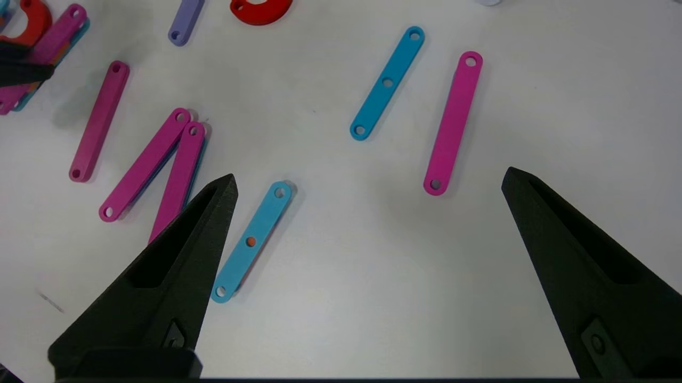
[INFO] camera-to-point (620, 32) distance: 0.305 m
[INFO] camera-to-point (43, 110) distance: 0.359 m
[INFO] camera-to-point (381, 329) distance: 0.294 m
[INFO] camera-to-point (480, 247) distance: 0.295 m
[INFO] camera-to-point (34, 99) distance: 0.362 m
